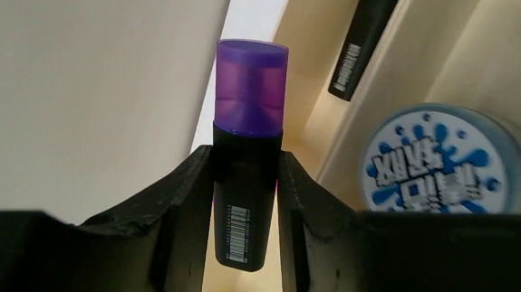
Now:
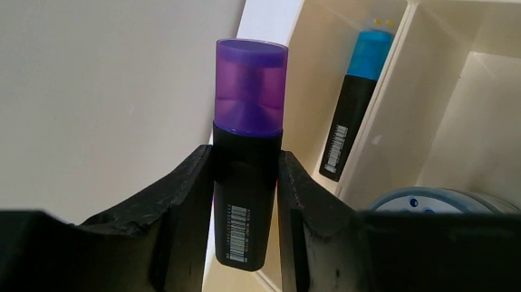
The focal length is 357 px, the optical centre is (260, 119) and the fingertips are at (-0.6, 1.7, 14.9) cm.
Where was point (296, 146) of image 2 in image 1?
[304, 68]
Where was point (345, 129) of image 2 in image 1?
[358, 48]
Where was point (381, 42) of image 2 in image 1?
out of view
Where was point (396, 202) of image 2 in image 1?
[409, 118]
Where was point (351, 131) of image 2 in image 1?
[364, 51]
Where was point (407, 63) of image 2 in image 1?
out of view
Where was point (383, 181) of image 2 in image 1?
[395, 99]
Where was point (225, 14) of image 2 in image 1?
out of view
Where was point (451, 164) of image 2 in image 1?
[462, 84]
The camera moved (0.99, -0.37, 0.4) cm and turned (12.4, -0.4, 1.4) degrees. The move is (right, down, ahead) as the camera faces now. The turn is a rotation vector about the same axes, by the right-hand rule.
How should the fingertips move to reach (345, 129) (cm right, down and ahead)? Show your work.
Match in image 1: (358, 48)
Lens distortion: small
Corrected for the turn = (358, 48) rotated by (-12.4, 0.4, -1.4) degrees = (358, 124)
Parallax in x = 358 - 345 = 13 px
Pixels from centre = 358 - 260 = 98 px
Depth = (focal length * move right - pixels from centre * move ahead) / parallax = (357 * 0.99 - 98 * 0.4) / 13 = (353.43 - 39.2) / 13 = 314.23 / 13 = 24.2 cm
Right of the camera = (x - centre x) * depth / focal length = (345 - 260) * 24.2 / 357 = 5.8 cm
Down from the camera = (y - centre y) * depth / focal length = (129 - 119) * 24.2 / 357 = 0.7 cm
Offset = (right, down, depth) - fingertips = (5.8, 0.7, 24.2) - (-0.6, 1.7, 14.9) = (6.4, -1.0, 9.3) cm
Would the fingertips close on that exact spot? no
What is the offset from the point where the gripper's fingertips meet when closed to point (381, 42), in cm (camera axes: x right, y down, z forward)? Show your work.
Match in image 1: out of view, so can't triangulate
Estimated depth ~ 23.1 cm
Right of the camera = (x - centre x) * depth / focal length = (381 - 260) * 23.1 / 357 = 7.8 cm
Down from the camera = (y - centre y) * depth / focal length = (42 - 119) * 23.1 / 357 = -5.0 cm
Offset = (right, down, depth) - fingertips = (7.8, -5.0, 23.1) - (-0.6, 1.7, 14.9) = (8.4, -6.7, 8.2) cm
Would the fingertips close on that exact spot? no
